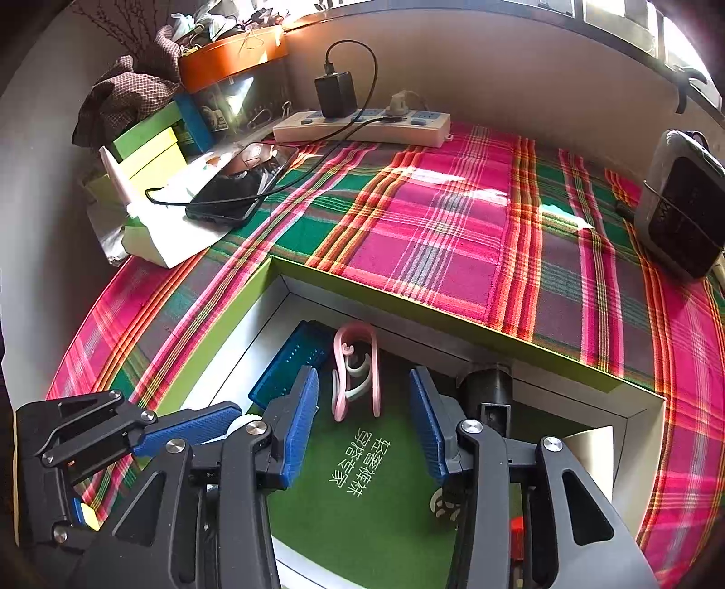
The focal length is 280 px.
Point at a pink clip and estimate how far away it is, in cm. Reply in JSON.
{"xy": [356, 330], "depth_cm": 14.1}
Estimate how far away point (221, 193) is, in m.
0.249
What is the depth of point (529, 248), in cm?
18.0
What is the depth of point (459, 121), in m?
0.340
